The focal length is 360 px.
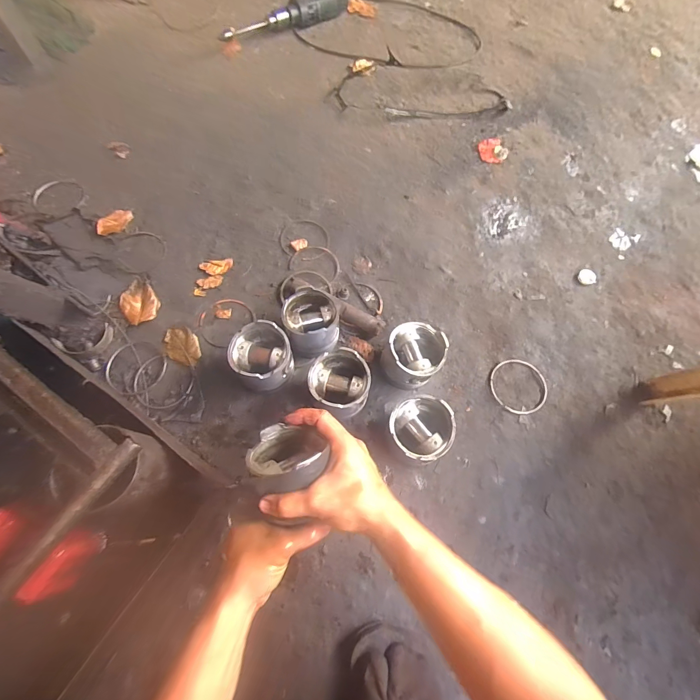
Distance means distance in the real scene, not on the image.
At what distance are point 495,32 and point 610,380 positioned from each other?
102.2 centimetres

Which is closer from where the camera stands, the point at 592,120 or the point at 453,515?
the point at 453,515

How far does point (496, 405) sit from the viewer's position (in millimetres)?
616

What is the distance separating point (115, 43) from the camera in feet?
2.959

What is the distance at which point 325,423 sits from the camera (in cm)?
39.1

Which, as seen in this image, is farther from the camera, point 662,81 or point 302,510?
point 662,81

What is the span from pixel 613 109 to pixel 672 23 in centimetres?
47.8

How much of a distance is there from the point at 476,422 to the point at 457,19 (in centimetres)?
115.2

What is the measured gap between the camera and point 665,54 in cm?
99.6

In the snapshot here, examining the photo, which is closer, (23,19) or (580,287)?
(580,287)

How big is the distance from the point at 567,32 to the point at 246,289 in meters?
1.201

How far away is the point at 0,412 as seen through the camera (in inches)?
22.06

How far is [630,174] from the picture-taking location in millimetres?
820

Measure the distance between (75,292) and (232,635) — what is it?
60.4 cm

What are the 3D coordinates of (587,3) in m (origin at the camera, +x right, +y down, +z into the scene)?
(0.728, -1.061, 1.091)

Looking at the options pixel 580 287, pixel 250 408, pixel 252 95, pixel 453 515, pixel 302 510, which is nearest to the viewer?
pixel 302 510

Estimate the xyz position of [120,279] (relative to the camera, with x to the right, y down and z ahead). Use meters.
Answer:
(-0.444, -0.137, 0.689)

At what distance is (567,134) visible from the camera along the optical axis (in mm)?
857

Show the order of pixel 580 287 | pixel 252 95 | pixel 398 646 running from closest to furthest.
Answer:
pixel 398 646, pixel 580 287, pixel 252 95

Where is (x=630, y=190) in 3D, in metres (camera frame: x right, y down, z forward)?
(0.633, -0.360, 0.805)

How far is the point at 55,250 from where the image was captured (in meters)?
0.668

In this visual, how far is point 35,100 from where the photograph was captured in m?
0.819

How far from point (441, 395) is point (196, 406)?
0.414 meters
